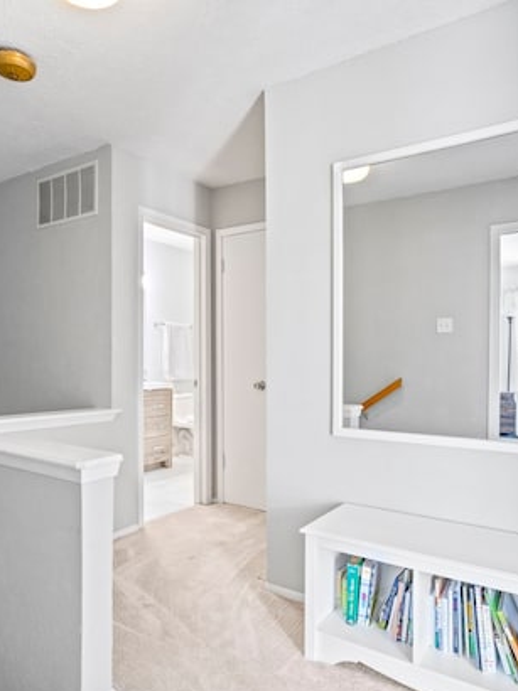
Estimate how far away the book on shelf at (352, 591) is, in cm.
176.9
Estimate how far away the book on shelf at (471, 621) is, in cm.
156.7
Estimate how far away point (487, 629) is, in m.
1.520
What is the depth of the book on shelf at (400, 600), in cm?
170.0
